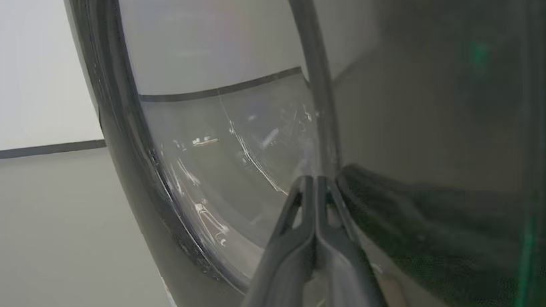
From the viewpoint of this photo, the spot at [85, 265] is 77.8 cm away.
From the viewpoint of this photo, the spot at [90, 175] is 116.9 cm away.
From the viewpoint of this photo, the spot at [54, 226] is 91.5 cm away.
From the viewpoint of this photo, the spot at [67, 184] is 111.3 cm away.
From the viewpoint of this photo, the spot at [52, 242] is 86.5 cm away.
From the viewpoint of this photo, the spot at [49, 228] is 90.7 cm away.
